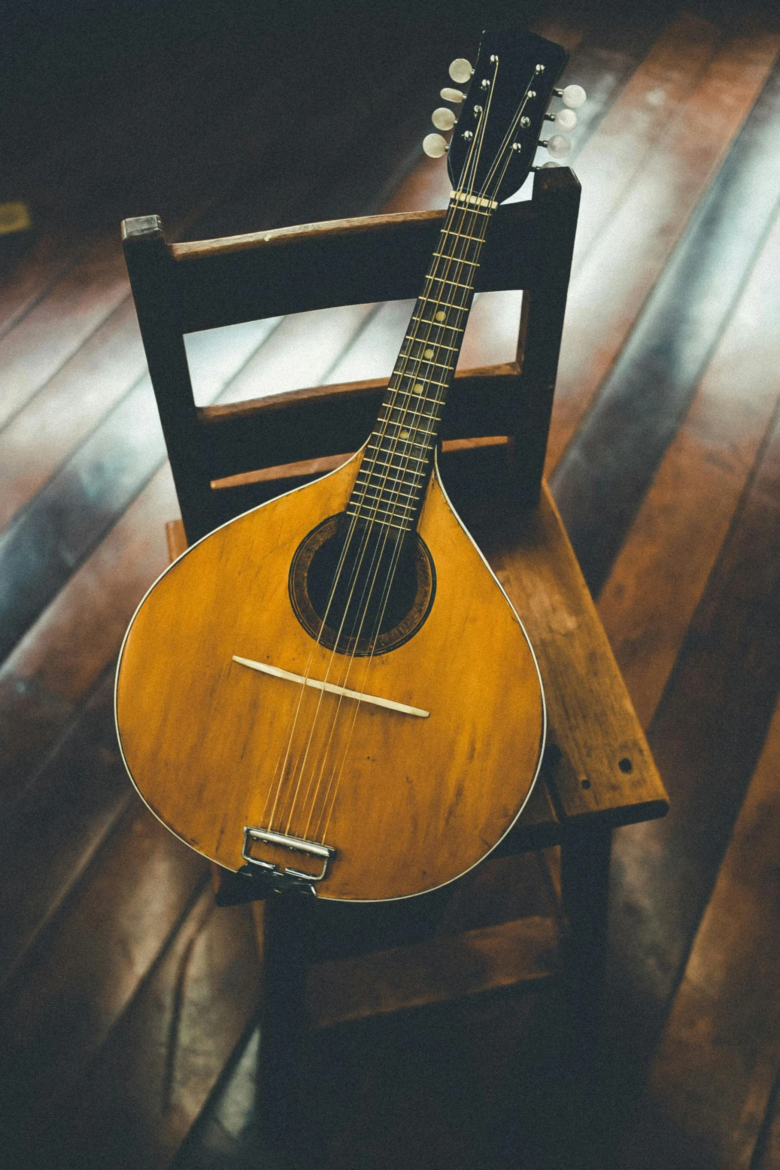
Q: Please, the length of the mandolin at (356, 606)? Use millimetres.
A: around 590 millimetres
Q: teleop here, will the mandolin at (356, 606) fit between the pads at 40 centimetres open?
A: yep
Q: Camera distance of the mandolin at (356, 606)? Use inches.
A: The depth is 29.3 inches.
